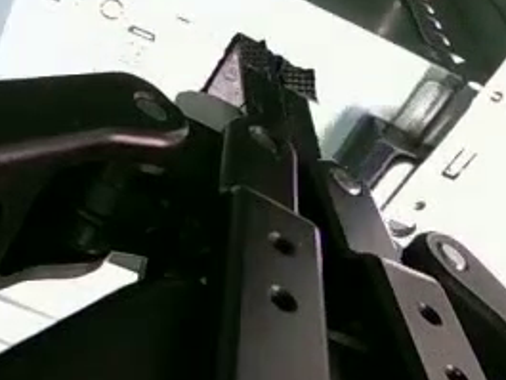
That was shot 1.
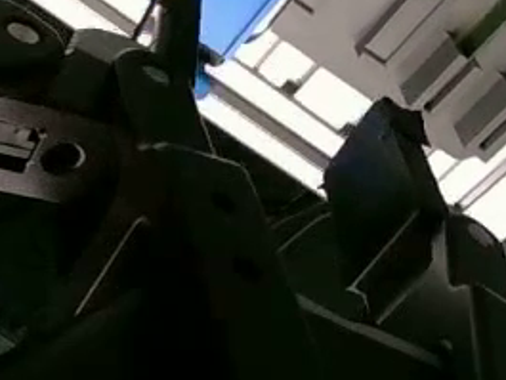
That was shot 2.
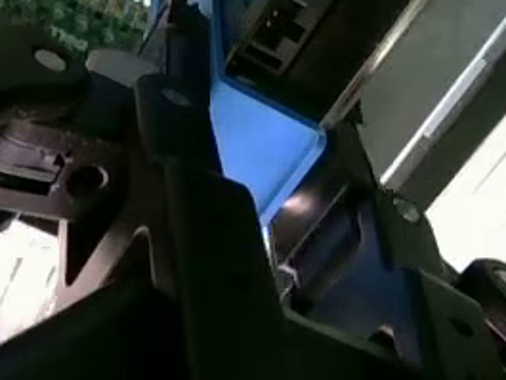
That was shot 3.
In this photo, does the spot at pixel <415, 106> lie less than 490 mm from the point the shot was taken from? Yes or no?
yes
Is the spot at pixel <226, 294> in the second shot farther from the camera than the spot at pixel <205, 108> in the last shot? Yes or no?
no
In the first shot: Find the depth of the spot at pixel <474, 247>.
roughly 467 mm
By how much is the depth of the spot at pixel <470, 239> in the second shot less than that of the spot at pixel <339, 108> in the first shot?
99 mm
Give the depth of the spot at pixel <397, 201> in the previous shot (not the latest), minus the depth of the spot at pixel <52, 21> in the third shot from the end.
-75 mm
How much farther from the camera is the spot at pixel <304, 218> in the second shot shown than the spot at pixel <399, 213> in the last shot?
1345 mm
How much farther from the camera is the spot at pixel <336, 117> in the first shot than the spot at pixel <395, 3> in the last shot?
90 mm
